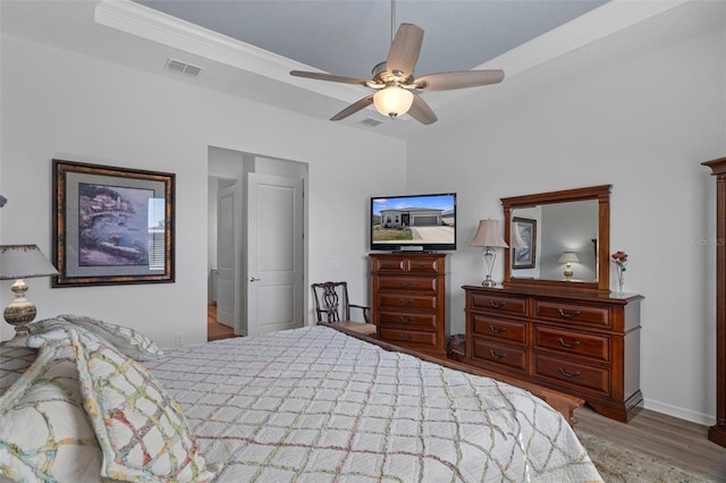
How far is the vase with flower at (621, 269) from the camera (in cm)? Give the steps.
Edge pixels: (619, 250), (619, 291)
Physical span ≈ 34.8 cm
Apparent span = 291 − 250 = 41 px
Focal length ≈ 380 px
Depth = focal length × physical span ÷ apparent span = 380 × 34.8 ÷ 41 = 322.5 cm
